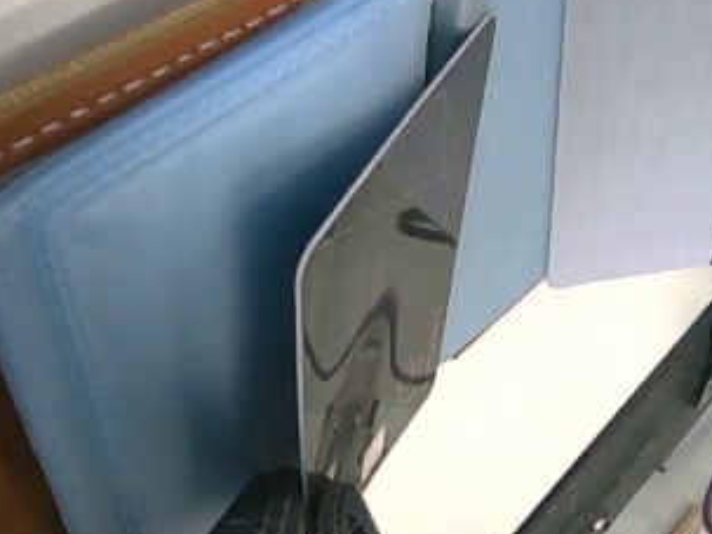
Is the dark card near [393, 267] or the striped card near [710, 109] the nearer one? The dark card sits closer.
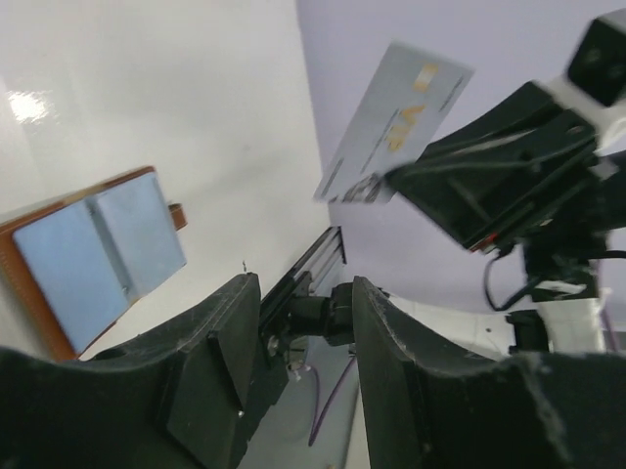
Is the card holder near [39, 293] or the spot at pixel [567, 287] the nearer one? The card holder near [39, 293] sits closer.
